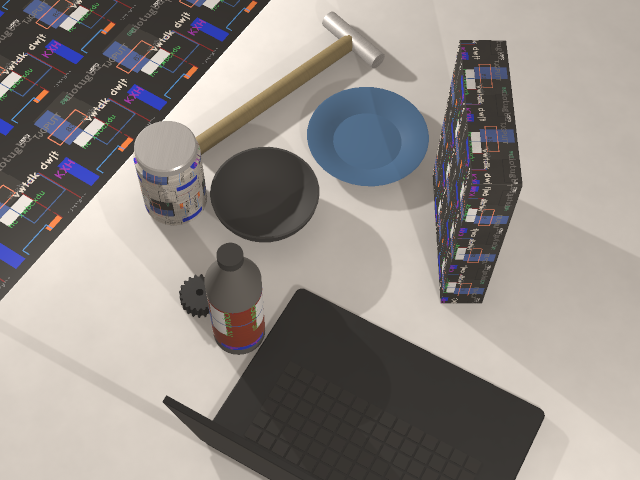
(1) If I'm looking through this camera, how far away is the bowl at pixel (264, 194) (feet)?
Solution: 5 ft, roughly.
(2) How far does the laptop at pixel (362, 407) sit from the surface at (282, 219) (feet)?
Solution: I get 1 ft.
(3) Looking at this photo, what's the depth of the jar at pixel (170, 172) (feet)?
Solution: Its depth is about 4 ft.
(4) What distance separates the surface at (588, 229) from the camera (feet)?
Solution: Approximately 5 ft.
(5) How much distance lies between the surface at (113, 165) and the gear at pixel (194, 296), point to point (feet)?
Solution: About 4 ft, straight-line.
(6) Estimate the camera's range to the laptop at pixel (362, 407). Use feet.
Solution: The laptop at pixel (362, 407) sits about 4 ft away.
